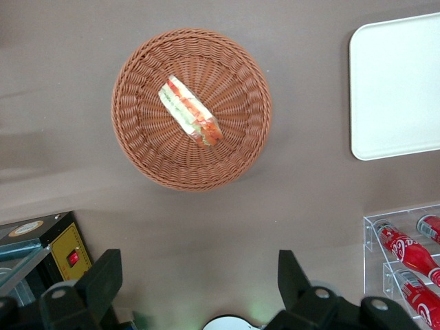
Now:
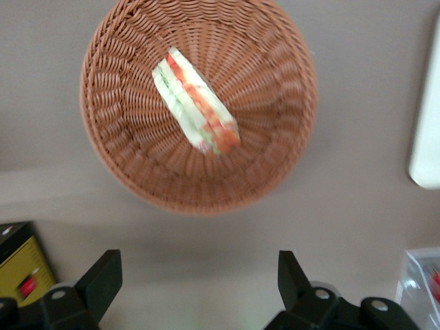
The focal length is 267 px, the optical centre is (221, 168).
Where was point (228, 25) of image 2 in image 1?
[207, 57]
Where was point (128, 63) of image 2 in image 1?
[142, 88]
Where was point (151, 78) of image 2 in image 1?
[158, 97]
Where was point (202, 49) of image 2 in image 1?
[191, 74]
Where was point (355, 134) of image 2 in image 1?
[306, 125]
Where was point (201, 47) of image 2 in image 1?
[190, 73]
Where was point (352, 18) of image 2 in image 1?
[291, 46]
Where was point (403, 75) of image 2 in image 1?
[333, 81]
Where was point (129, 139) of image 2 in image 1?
[144, 141]
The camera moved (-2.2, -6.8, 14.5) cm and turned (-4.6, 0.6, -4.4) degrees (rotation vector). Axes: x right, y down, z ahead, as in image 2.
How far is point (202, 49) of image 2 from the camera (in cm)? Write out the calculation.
Match in image 1: (191, 74)
Lens distortion: small
Corrected for the turn = (191, 74) rotated by (4.6, -0.6, 4.4) degrees = (196, 47)
Parallax in x = 196 - 202 = -6 px, too small to triangulate
Estimated depth ≈ 34.5 cm
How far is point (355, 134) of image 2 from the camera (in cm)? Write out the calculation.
Match in image 1: (306, 125)
Lens distortion: small
Corrected for the turn = (306, 125) rotated by (4.6, -0.6, 4.4) degrees = (308, 110)
Parallax in x = 308 - 355 = -47 px
Pixels from centre = 308 - 221 = 87 px
Depth = (focal length × move right - pixels from centre × move ahead) / parallax = (267 × (-2.2) - 87 × 14.5) / (-47) = (-587.4 - 1261.5) / (-47) = -1848.9 / (-47) = 39.3 cm
